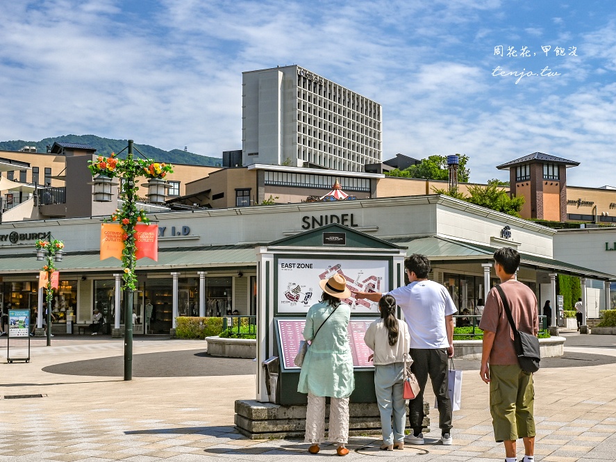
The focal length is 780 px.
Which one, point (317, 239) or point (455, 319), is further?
point (455, 319)

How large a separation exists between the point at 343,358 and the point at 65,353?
18587mm

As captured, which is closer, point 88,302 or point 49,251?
point 49,251

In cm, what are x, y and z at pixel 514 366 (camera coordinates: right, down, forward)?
(175, 114, 654)

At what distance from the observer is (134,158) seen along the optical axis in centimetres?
1676

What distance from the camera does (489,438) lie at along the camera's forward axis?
322 inches

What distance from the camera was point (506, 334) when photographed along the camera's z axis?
6589 millimetres

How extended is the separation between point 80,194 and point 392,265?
42.8 m

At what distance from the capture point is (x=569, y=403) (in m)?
10.8

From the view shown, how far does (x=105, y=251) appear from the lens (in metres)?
17.5

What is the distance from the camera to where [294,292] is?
28.4ft

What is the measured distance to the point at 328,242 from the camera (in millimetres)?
8850

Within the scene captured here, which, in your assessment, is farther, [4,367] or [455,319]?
[455,319]

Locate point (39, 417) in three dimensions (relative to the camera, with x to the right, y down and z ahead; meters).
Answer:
(-3.58, 2.48, 10.36)

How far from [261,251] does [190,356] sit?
13.7 meters

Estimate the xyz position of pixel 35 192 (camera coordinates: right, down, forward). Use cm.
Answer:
(-1775, -253, 5067)

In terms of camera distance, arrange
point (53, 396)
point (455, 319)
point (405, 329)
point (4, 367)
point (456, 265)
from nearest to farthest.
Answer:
point (405, 329) → point (53, 396) → point (4, 367) → point (455, 319) → point (456, 265)

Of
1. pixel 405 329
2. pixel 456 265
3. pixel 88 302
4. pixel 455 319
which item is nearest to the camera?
pixel 405 329

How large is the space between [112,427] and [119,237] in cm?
841

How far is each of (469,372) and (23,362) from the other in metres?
11.9

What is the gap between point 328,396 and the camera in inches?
292

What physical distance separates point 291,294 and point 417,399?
5.90ft

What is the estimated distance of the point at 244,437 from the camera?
27.0 feet
